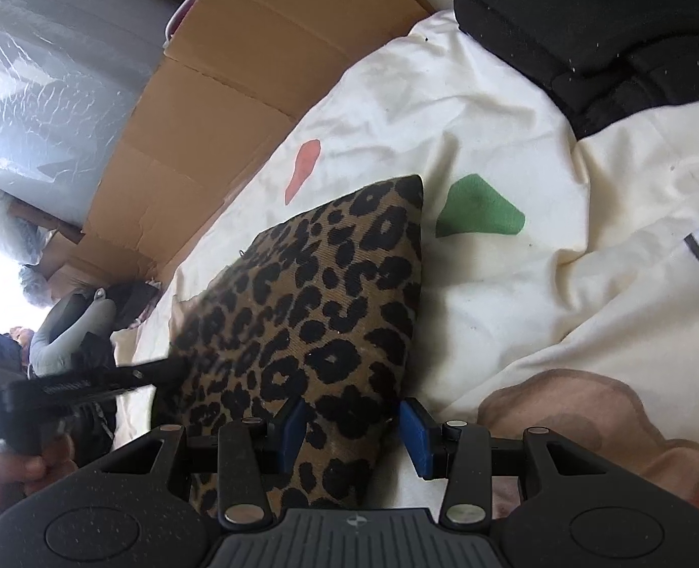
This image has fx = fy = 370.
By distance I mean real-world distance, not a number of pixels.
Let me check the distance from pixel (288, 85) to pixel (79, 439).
approx 662 millimeters
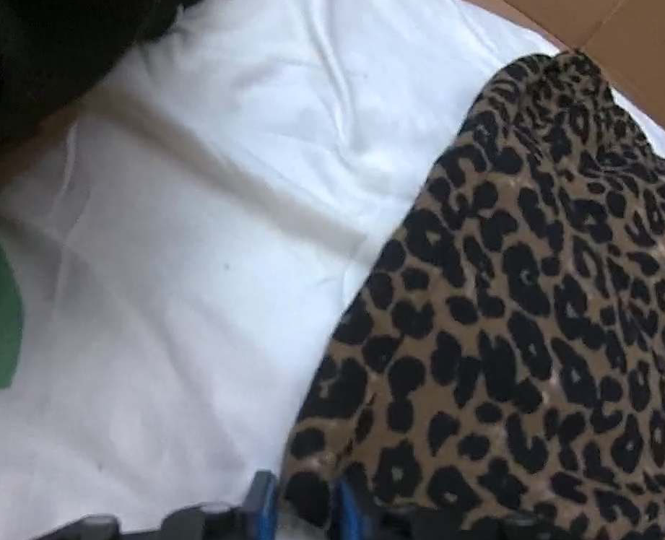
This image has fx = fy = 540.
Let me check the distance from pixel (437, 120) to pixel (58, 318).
approx 211 millimeters
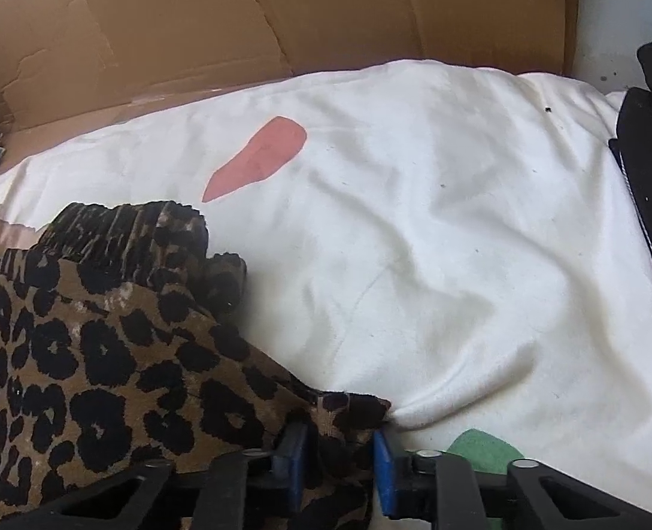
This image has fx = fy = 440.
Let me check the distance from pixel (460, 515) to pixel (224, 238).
approx 199 millimeters
